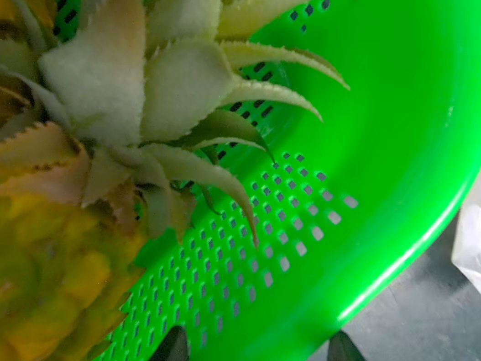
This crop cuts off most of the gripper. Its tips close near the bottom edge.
Question: Required end-effector translation to the green basket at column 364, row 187 (millimeters)? Roughly is fine. Digits only. Use signs: + is right and up and forward.
Answer: +37, +36, +31

